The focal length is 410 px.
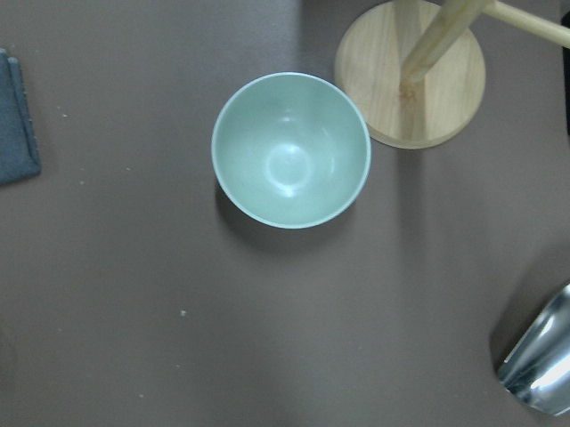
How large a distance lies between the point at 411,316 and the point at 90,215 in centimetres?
32.1

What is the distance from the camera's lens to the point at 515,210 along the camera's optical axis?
40.7 centimetres

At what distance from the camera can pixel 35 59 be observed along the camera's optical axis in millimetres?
403

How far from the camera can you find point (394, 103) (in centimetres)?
40.2

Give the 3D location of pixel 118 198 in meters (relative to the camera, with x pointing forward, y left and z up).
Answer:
(0.395, 0.161, 0.013)

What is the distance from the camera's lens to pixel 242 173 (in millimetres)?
376

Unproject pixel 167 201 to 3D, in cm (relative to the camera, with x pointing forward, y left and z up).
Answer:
(39.6, 11.4, 1.0)

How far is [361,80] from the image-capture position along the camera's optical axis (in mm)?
403

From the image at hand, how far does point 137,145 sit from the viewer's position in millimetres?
400

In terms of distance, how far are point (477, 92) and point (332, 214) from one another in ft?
0.666

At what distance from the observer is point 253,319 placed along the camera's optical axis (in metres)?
0.390

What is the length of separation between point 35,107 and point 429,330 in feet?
1.438

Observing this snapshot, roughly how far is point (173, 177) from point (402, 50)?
25.7 centimetres

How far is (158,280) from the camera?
0.390 meters

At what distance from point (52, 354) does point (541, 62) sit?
56.0 cm

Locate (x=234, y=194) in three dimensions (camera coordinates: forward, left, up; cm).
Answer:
(34.9, 4.4, 1.5)

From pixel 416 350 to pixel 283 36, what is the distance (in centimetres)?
33.4

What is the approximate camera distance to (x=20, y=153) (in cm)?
38.4
